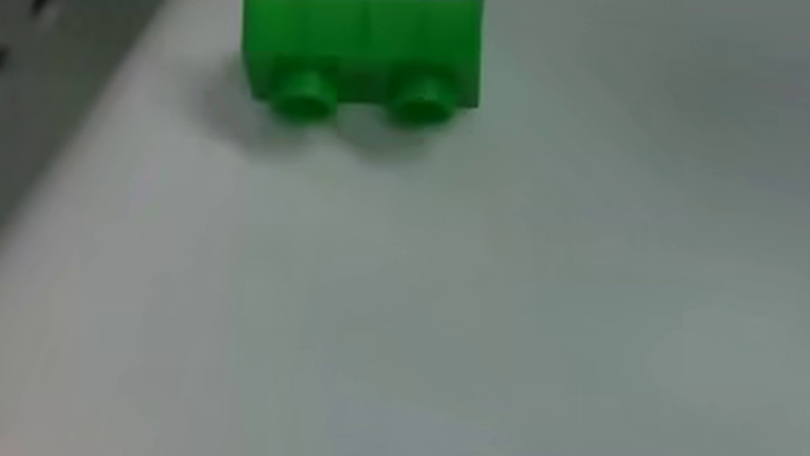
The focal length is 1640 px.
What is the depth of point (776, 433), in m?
0.215
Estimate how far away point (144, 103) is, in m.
0.227
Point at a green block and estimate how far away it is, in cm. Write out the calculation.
Position in the image: (322, 49)
Edges: (245, 51), (479, 60)
Span in pixels = sqrt((479 - 245)^2 + (60 - 51)^2) = 234 px
True span ≈ 3.0 cm
Distance from the camera = focal length * true span / span in pixels = 1640 * 3.0 / 234 = 21.0 cm
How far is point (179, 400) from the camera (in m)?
0.215
